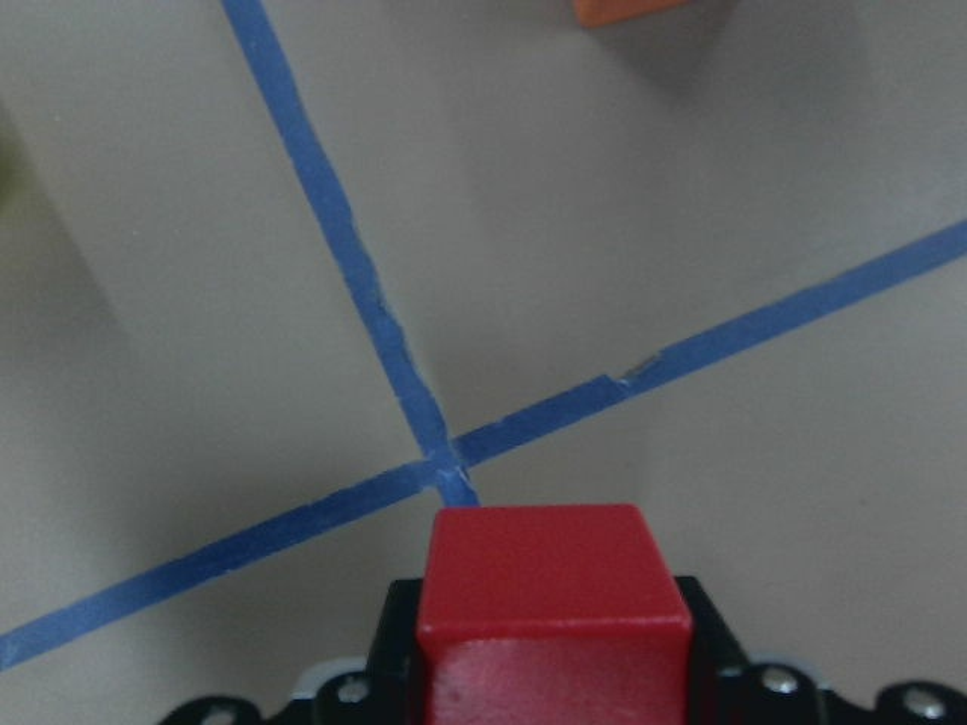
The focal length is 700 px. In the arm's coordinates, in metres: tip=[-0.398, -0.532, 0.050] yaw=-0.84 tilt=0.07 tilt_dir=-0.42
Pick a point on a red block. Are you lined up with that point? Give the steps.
Red block: at (550, 604)
Spot straight below the gripper: (541, 616)
Error right in the image ≈ -0.002 m
Error up in the image ≈ 0.014 m
Image right, in the arm's axes = (cos(yaw), sin(yaw)) = (cos(-0.84), sin(-0.84)) = (0.667, -0.745)
Image up, in the arm's axes = (-sin(yaw), cos(yaw)) = (0.745, 0.667)
Move = error right * image right + error up * image up = -0.002 * (0.667, -0.745) + 0.014 * (0.745, 0.667) = (0.009, 0.011) m
New position = tip + move = (-0.398, -0.532) + (0.009, 0.011) = (-0.389, -0.521) m
Distance to move = sqrt(0.009^2 + 0.011^2) = 0.014 m
Lined up (within 0.02 m)? 0.014 < 0.02, so yes
